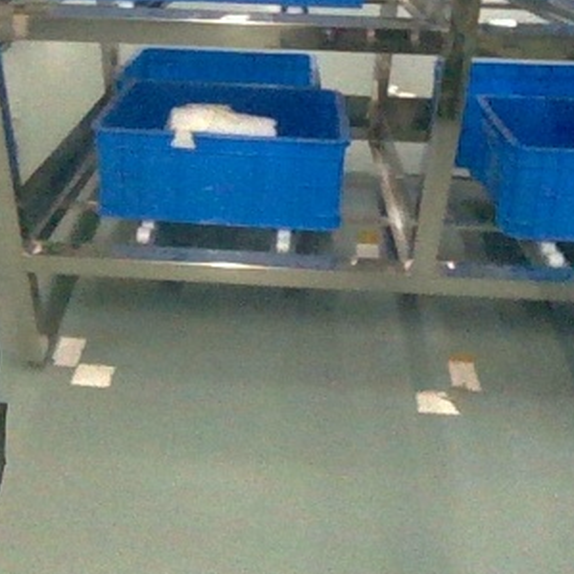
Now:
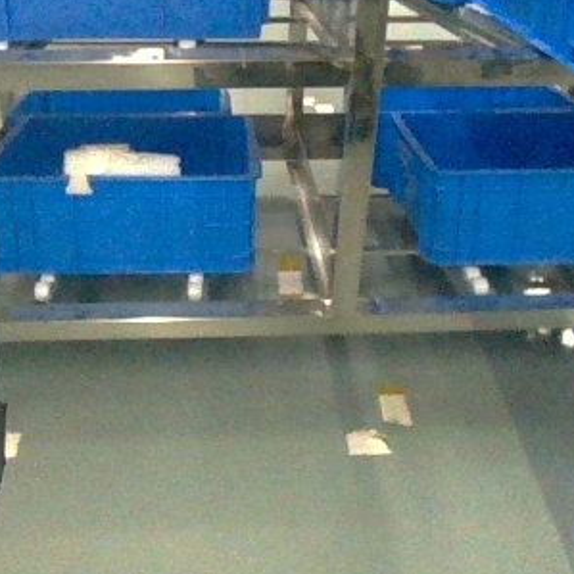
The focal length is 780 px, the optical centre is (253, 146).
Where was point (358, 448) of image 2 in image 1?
[426, 406]
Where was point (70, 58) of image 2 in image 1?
[188, 17]
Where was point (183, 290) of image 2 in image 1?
[272, 243]
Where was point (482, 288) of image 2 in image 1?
[557, 262]
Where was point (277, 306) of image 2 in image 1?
[357, 264]
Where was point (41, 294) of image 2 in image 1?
[142, 238]
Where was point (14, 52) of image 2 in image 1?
[139, 10]
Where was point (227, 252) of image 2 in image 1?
[314, 211]
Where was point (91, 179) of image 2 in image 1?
[194, 135]
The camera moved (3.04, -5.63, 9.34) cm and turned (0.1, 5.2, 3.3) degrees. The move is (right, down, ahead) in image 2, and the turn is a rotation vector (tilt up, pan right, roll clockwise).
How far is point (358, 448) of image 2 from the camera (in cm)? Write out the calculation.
In image 1: (426, 406)
Lens distortion: small
Without the rotation = (426, 406) rotated by (-0.1, -5.2, -3.3) degrees = (367, 395)
Parallax in y = 395 - 448 = -53 px
Pixels from centre = 395 - 146 = 249 px
Depth = (focal length * move down - pixels from centre * move ahead) / parallax = (780 * (-5.63) - 249 * 9.34) / (-53) = (-4391.4 - 2325.66) / (-53) = -6717.06 / (-53) = 126.7 cm
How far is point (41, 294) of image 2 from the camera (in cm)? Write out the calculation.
In image 1: (142, 238)
Lens distortion: small
Without the rotation = (142, 238) rotated by (-0.1, -5.2, -3.3) degrees = (74, 249)
Parallax in y = 249 - 294 = -45 px
Pixels from centre = 249 - 146 = 103 px
Depth = (focal length * move down - pixels from centre * move ahead) / parallax = (780 * (-5.63) - 103 * 9.34) / (-45) = (-4391.4 - 962.02) / (-45) = -5353.42 / (-45) = 119.0 cm
